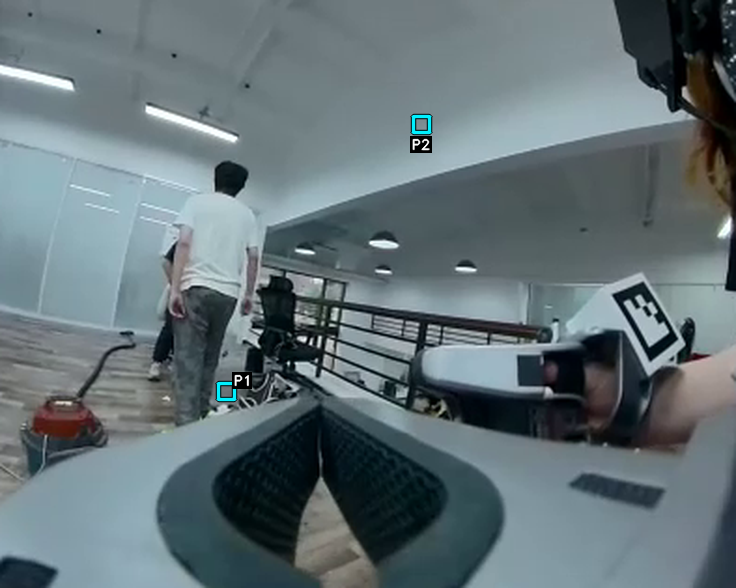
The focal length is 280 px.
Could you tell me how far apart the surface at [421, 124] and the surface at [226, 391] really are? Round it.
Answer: 320 cm.
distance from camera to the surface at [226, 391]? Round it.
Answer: 246 cm.
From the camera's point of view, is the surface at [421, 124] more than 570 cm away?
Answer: No.
